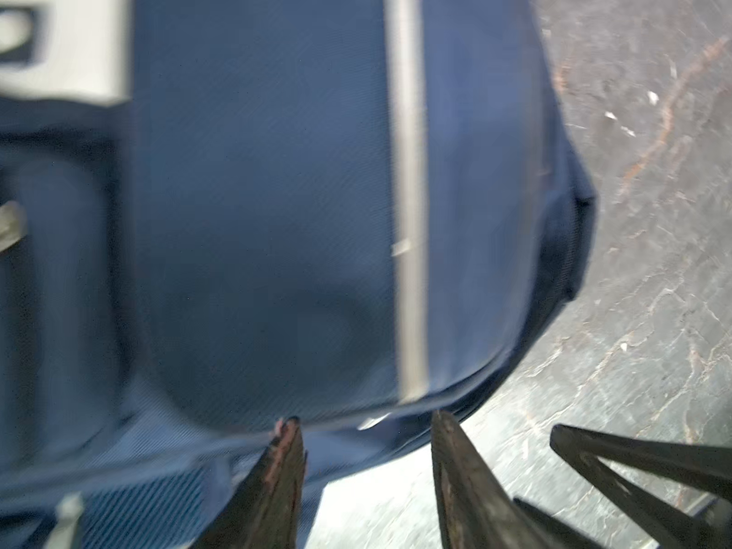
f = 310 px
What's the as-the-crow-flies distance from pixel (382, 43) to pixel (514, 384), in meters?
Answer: Around 0.24 meters.
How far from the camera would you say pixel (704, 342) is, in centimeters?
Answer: About 28 centimeters.
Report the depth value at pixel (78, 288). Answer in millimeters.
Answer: Its depth is about 113 millimeters.
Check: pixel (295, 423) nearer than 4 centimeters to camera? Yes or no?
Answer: No.
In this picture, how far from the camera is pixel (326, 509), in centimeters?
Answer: 23 centimeters, roughly.
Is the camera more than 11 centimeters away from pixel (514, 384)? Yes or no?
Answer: Yes.
